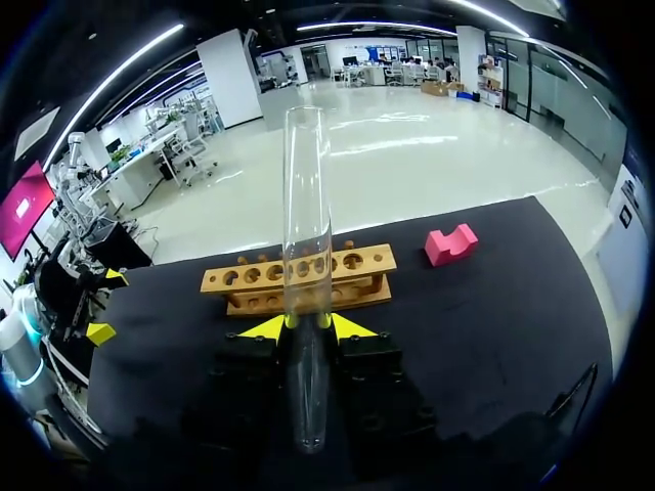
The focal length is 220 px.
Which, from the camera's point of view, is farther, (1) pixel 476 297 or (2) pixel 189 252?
(2) pixel 189 252

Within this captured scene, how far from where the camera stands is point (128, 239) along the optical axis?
134.2 cm

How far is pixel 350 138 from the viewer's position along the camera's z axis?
2.667 metres

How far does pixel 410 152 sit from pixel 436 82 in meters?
4.245

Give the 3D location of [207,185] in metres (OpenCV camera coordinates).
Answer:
(-1.363, -0.671, 2.461)

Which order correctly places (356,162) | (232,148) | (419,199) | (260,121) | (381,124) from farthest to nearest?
1. (260,121)
2. (232,148)
3. (381,124)
4. (356,162)
5. (419,199)

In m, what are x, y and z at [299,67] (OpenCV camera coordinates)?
(-0.438, -4.974, 4.811)

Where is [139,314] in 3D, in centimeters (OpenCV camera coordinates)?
(-36.5, 16.0, 32.1)

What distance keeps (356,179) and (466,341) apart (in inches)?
74.78

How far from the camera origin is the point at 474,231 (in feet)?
1.064

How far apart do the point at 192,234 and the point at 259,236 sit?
739 mm

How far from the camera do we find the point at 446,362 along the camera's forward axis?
19.7 cm

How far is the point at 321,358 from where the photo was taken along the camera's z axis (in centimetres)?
8.9

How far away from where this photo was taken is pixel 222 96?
3.768 m

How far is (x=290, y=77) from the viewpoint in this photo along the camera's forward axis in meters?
4.670

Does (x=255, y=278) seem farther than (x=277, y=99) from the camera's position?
No

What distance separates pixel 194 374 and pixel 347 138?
2.966 m

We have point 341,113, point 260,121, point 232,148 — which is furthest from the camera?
point 260,121

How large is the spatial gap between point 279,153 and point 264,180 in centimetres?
65.4

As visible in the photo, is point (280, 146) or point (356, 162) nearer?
point (356, 162)

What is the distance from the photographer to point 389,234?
0.361 m

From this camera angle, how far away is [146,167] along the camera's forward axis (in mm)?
2727

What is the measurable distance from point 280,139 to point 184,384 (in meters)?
3.344
